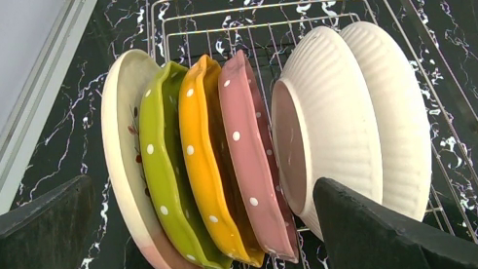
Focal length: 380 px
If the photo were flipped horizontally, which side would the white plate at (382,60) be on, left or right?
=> left
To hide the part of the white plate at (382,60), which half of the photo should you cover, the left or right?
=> right
